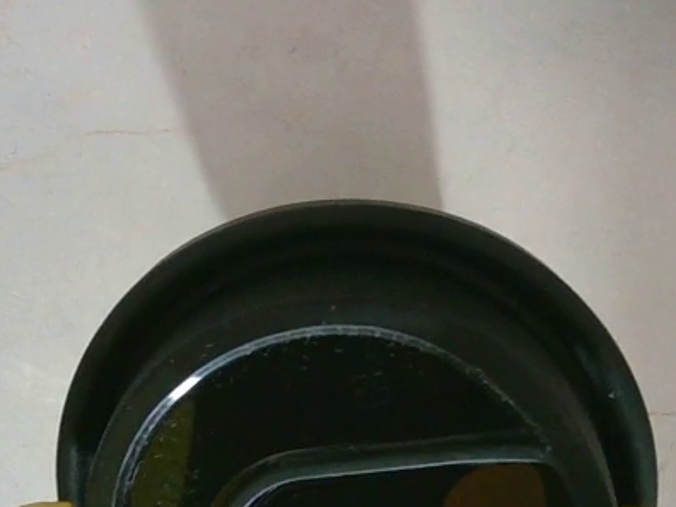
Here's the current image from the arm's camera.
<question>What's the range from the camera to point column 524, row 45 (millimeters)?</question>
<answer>191 millimetres from the camera.</answer>
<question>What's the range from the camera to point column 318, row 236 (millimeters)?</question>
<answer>91 millimetres from the camera.</answer>
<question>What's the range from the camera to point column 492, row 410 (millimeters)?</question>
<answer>83 millimetres from the camera.</answer>
